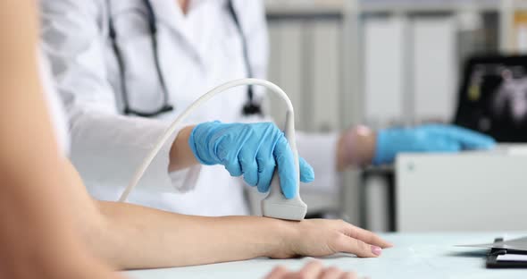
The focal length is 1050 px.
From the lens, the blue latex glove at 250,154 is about 1.4 meters away.
